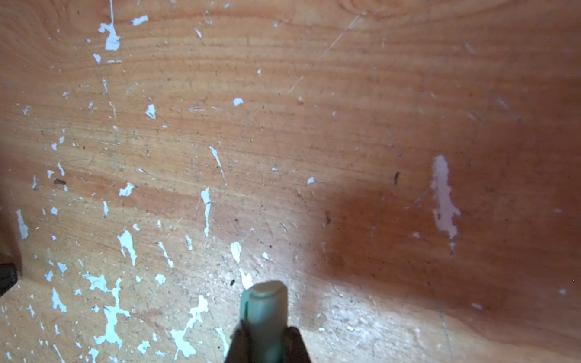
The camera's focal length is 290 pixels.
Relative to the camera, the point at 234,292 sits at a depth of 14.2 centimeters.
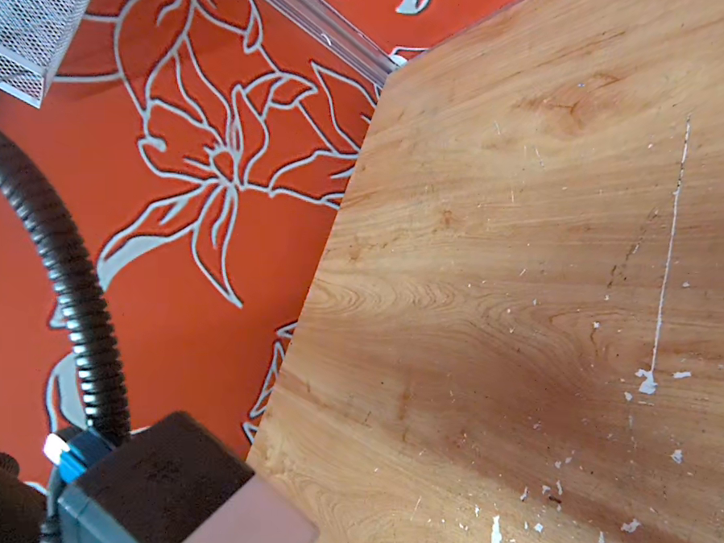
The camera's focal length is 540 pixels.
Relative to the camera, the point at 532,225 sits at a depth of 43.8 centimeters.
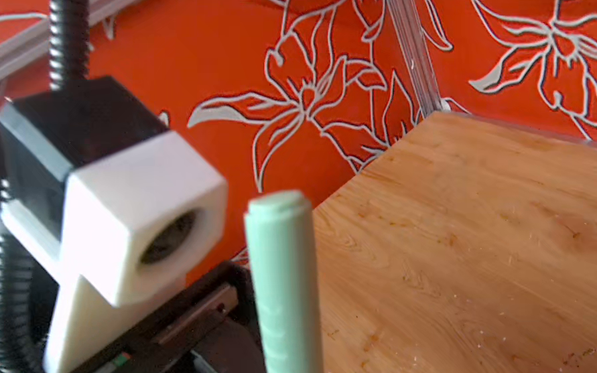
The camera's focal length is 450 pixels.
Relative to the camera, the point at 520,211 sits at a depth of 59.5 centimeters.
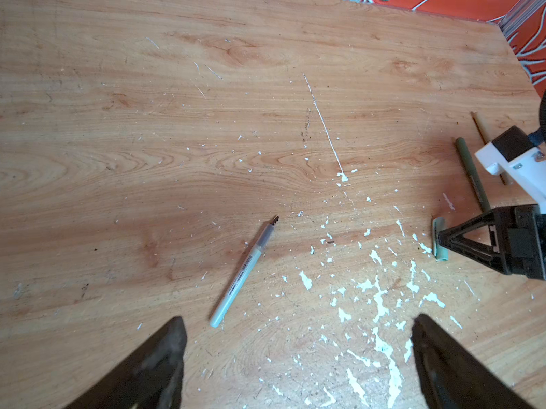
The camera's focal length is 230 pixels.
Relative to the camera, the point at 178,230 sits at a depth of 26.3 centimeters.
